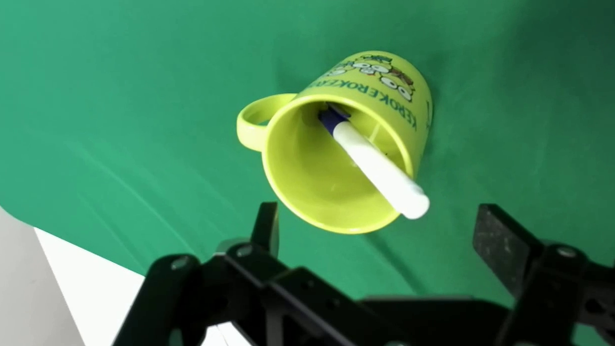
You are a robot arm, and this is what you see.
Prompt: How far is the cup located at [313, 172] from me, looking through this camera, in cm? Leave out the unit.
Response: 25.0

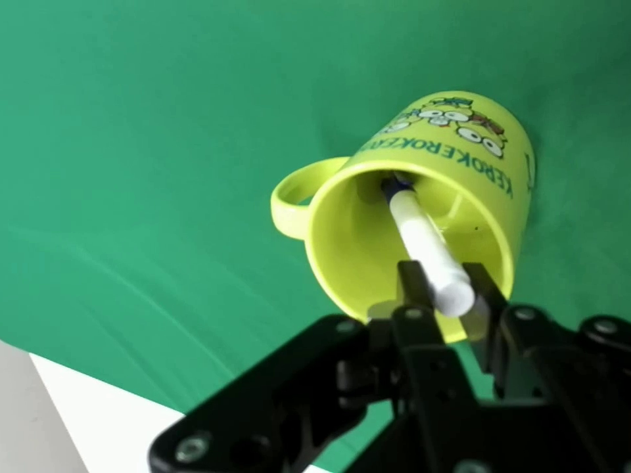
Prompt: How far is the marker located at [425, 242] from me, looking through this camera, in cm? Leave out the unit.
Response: 17.4

